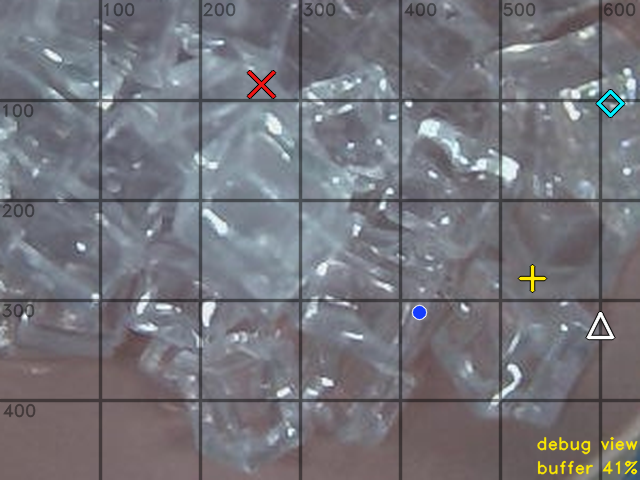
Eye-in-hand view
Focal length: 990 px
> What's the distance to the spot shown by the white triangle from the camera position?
7.5 in.
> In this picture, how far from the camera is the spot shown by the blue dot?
8.2 in.
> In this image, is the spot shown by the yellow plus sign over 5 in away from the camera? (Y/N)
Y.
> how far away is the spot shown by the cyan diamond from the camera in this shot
6.4 in.
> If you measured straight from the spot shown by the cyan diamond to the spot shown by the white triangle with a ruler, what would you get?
1.9 in.
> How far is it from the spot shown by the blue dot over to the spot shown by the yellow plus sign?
1.0 in.
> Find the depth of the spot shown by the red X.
7.2 in.
